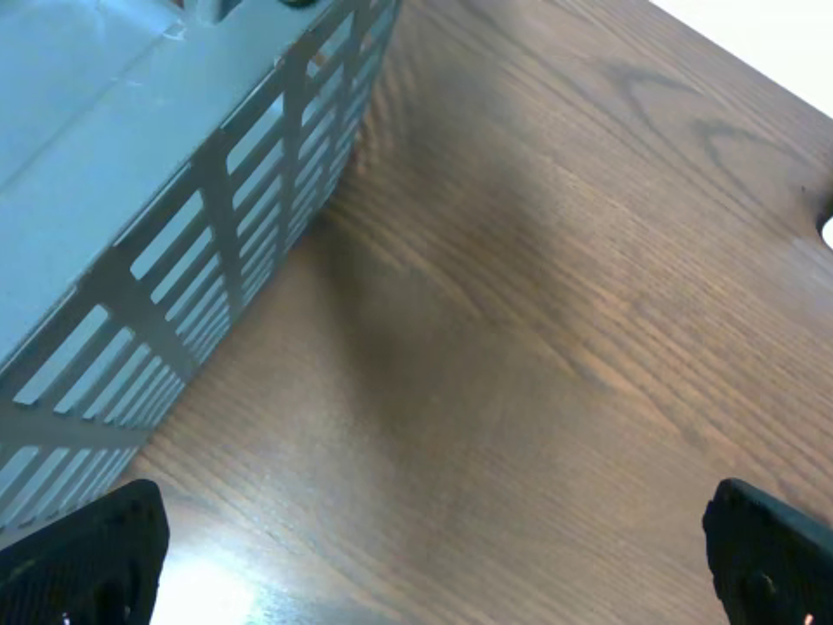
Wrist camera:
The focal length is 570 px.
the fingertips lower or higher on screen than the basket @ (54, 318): Lower.
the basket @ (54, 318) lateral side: Left.
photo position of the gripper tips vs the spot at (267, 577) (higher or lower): Higher.
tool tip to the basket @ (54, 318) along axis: 0.031m.
